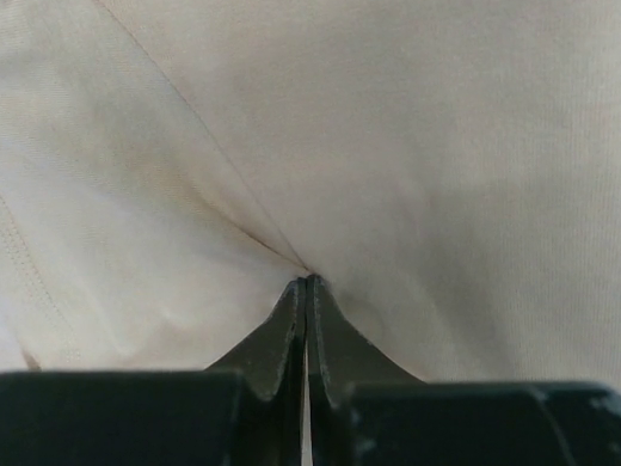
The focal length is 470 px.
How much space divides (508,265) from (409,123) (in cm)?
4.7

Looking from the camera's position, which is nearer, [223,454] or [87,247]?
[223,454]

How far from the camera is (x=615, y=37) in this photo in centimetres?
9.4

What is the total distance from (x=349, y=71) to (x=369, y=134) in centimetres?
1.7

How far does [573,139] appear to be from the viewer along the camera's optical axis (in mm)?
106

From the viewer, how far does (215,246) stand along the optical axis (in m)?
0.150

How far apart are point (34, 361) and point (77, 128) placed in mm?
110

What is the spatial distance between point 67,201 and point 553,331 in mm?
157

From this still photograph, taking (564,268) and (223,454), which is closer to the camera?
(223,454)

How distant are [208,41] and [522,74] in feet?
0.255

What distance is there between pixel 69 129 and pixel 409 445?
144 millimetres

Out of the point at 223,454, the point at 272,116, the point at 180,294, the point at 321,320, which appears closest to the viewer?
the point at 223,454

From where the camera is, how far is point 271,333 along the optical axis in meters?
0.098

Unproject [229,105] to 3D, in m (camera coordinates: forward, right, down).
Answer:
(0.128, -0.022, -0.035)

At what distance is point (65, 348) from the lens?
186 mm

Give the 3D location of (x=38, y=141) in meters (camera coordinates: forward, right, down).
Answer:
(0.144, -0.084, -0.028)

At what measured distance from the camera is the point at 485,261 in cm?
12.8

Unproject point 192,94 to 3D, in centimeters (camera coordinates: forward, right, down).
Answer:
(13.1, -3.3, -3.9)

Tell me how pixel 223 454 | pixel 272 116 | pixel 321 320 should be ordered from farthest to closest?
pixel 272 116 > pixel 321 320 > pixel 223 454

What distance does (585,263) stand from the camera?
0.118 meters

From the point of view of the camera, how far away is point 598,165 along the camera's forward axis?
4.19 inches

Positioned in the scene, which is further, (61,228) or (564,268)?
(61,228)

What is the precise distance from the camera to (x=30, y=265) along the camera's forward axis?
6.82 inches
